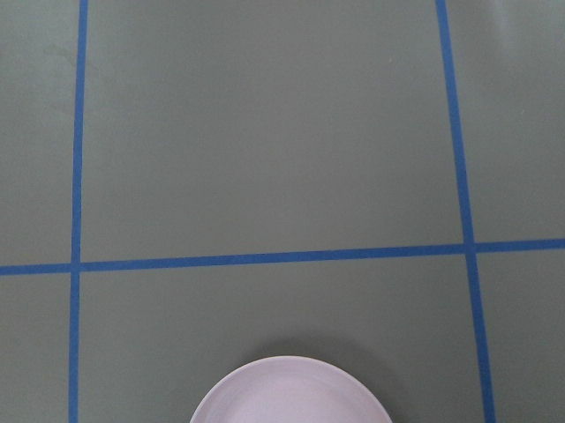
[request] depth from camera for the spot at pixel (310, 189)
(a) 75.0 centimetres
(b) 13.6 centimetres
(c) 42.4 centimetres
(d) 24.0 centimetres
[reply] c
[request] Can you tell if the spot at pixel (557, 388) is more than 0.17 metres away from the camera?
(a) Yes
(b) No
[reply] a
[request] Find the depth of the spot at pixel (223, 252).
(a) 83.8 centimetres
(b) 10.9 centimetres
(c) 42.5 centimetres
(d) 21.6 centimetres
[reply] c
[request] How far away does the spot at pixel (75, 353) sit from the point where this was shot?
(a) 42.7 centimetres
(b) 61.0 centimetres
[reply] a
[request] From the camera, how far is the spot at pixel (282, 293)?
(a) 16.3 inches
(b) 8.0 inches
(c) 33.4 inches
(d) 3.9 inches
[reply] a
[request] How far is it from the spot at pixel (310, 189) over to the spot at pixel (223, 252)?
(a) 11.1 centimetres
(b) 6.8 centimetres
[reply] a
